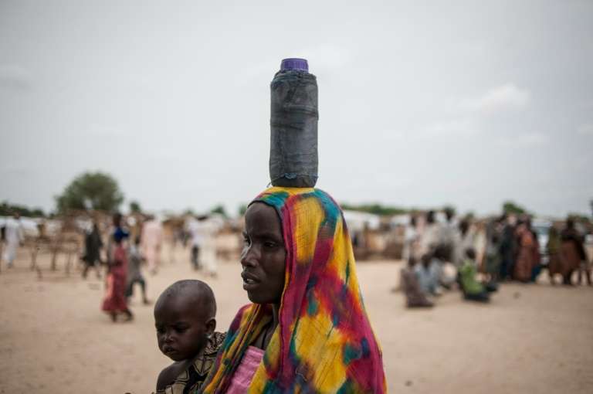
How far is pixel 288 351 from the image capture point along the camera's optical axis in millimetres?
1462

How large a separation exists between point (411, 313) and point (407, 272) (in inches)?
43.5

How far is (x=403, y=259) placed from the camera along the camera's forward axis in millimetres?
20484

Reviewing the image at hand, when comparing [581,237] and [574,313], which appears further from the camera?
[581,237]

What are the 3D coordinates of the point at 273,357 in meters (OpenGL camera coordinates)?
(-0.09, -0.61, -1.49)

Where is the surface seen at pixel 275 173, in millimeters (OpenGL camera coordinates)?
(-97, 108, -1778)

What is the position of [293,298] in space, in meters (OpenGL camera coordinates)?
(-0.01, -0.39, -1.51)

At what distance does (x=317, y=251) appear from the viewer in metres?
1.55

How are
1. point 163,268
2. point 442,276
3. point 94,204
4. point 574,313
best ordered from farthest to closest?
point 94,204 → point 163,268 → point 442,276 → point 574,313

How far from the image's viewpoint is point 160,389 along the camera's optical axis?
194 cm

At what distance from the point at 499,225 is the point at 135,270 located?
10733 millimetres

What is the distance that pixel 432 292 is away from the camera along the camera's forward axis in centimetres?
1030

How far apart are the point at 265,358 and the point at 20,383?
3481 mm

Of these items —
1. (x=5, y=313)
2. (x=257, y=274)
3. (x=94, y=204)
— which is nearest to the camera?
(x=257, y=274)

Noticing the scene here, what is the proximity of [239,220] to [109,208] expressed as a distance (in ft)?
70.9

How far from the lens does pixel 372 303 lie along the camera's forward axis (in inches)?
385

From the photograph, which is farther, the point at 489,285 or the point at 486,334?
the point at 489,285

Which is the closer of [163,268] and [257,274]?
[257,274]

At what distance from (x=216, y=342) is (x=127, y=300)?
7.76 meters

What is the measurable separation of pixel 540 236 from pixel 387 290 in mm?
10491

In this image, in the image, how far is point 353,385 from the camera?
4.85 feet

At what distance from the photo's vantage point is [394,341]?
6.65 m

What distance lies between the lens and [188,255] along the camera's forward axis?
874 inches
